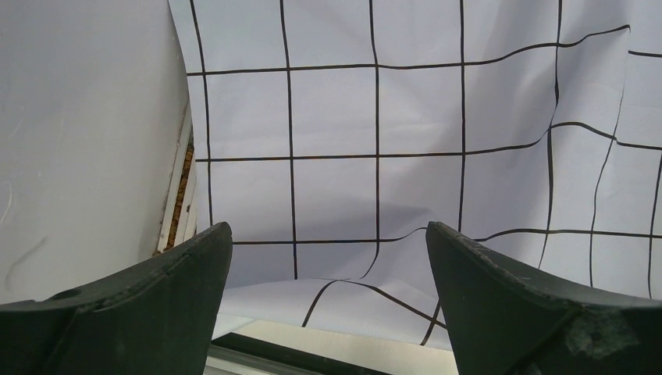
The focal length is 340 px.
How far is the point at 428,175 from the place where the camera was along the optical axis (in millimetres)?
319

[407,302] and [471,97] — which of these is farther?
[471,97]

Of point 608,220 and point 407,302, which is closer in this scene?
point 407,302

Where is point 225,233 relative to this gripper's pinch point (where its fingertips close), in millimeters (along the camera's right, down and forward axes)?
(-44, 1, -9)

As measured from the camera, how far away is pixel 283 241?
32.9cm

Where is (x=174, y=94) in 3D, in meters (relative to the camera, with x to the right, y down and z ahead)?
(-0.162, -0.096, 0.342)

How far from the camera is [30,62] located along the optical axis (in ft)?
0.638

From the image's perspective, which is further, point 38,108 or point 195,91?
point 195,91

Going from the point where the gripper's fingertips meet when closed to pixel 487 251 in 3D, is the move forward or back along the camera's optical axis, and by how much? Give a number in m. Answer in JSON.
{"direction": "back", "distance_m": 0.048}

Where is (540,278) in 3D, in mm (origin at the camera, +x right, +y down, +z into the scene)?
(52, 23, 84)

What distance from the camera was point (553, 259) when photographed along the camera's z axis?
1.053ft

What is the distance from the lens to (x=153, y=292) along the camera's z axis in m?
0.083

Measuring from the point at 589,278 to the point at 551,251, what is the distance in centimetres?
4.8

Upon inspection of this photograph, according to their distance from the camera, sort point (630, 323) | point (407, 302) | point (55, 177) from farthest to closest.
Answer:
point (407, 302) → point (55, 177) → point (630, 323)

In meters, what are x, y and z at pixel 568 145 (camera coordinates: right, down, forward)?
(0.222, -0.040, 0.312)

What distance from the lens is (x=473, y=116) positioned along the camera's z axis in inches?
12.32

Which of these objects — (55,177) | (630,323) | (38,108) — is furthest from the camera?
(55,177)

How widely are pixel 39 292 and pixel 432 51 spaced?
372 mm

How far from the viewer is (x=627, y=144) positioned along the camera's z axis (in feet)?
1.020

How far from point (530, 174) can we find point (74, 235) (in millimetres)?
395

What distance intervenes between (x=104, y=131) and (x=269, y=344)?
0.254 meters

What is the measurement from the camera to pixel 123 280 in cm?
8.3

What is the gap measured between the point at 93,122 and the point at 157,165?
10.1 centimetres

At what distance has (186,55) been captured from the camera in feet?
1.001

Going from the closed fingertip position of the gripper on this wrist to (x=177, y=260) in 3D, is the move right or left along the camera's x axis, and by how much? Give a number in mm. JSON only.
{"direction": "left", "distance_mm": 44}

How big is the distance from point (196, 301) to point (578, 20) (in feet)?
1.238

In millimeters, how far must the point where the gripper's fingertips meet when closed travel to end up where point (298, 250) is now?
189
